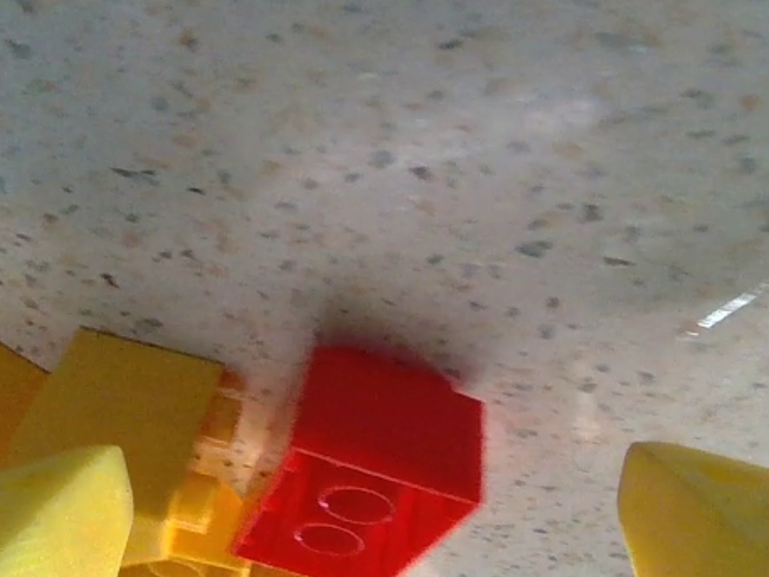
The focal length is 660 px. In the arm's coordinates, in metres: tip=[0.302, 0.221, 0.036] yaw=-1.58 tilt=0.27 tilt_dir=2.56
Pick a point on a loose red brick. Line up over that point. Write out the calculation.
Loose red brick: at (371, 470)
Going straight down, the gripper lands at: (382, 417)
Offset right in the image ≈ -0.001 m
Offset up in the image ≈ -0.004 m
Image right, in the arm's axes = (cos(yaw), sin(yaw)) = (cos(-1.58), sin(-1.58)) = (-0.009, -1.000)
Image up, in the arm's axes = (-sin(yaw), cos(yaw)) = (1.000, -0.009)
Move = offset right × image right + offset up × image up = -0.001 × (-0.009, -1.000) + (-0.004) × (1.000, -0.009) = (-0.004, 0.001) m
New position = tip + move = (0.302, 0.221) + (-0.004, 0.001) = (0.298, 0.222) m
Distance to move = √((-0.004)² + 0.001²) = 0.004 m
Lined up before the move (within 0.02 m)? 0.004 < 0.02, so yes
